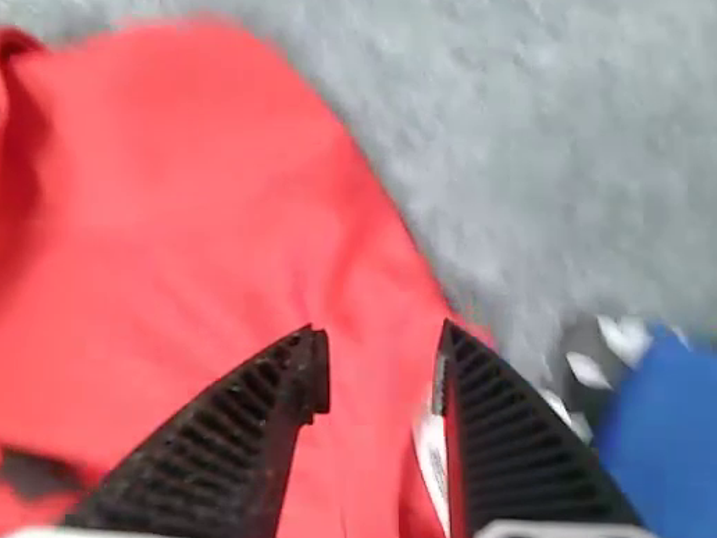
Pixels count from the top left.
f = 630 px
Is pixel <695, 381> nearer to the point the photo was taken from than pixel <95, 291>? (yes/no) Yes
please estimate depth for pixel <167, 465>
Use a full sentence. Pixel <167, 465> lies at roughly 9.2 cm from the camera.
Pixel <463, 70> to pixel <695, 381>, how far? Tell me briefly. Straight-line distance, pixel <463, 70> to pixel <695, 381>: 10.5 cm.
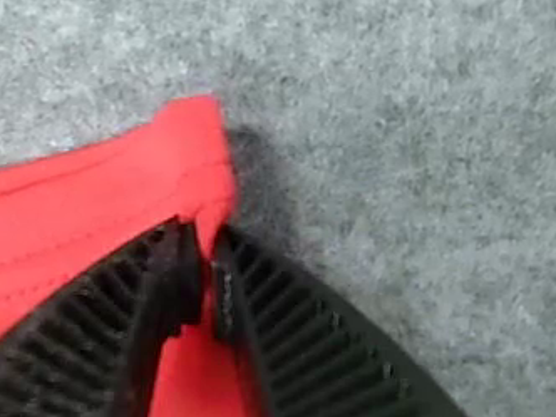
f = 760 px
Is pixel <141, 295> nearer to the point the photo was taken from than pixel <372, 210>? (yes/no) Yes
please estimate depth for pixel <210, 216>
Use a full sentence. Pixel <210, 216> lies at roughly 12.7 cm from the camera.
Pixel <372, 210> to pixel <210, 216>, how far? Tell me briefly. Straight-line distance, pixel <372, 210> to pixel <210, 216>: 3.0 cm.
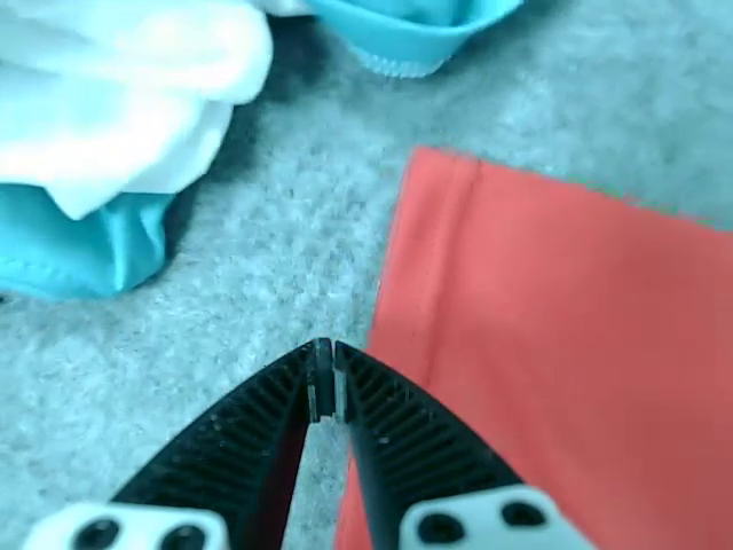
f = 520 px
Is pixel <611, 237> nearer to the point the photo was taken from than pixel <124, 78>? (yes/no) No
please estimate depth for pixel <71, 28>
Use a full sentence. Pixel <71, 28> lies at roughly 11.8 cm from the camera.
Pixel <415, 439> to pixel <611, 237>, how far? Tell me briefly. Straight-line distance, pixel <415, 439> to pixel <611, 237>: 9.0 cm.
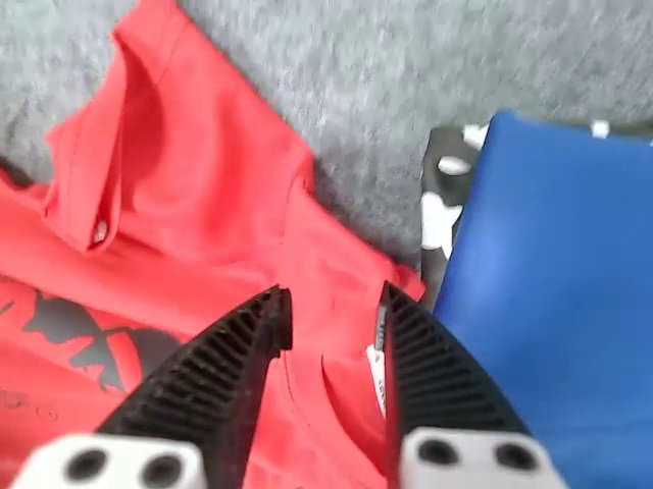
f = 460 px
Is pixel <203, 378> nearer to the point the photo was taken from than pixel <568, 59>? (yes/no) Yes
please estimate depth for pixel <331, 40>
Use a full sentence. Pixel <331, 40> lies at roughly 16.7 cm from the camera.
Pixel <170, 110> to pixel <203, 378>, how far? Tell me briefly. Straight-line distance, pixel <170, 110> to pixel <203, 378>: 11.9 cm.
